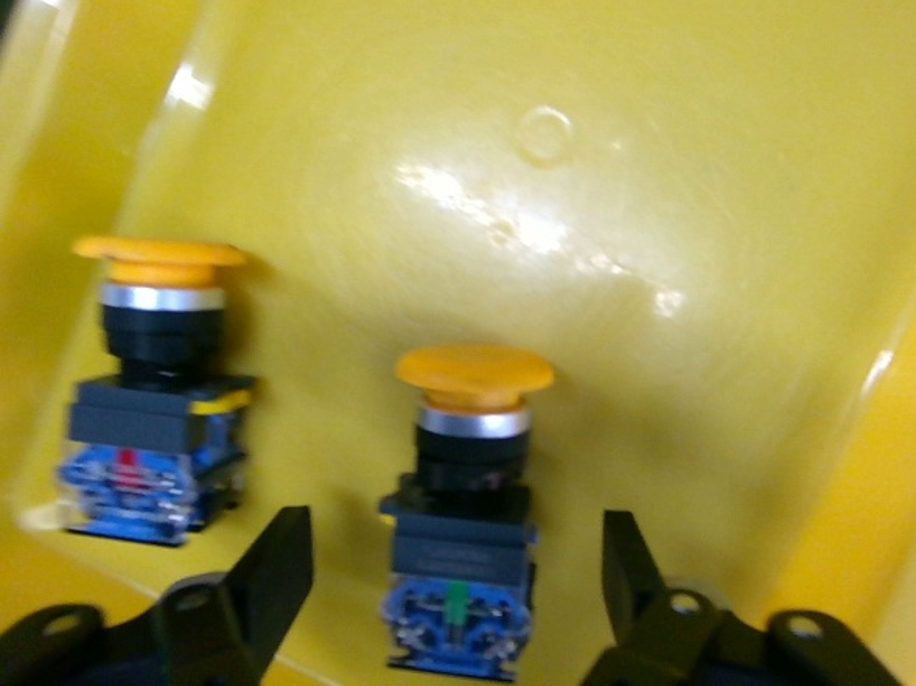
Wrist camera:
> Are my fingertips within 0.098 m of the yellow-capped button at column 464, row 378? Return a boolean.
true
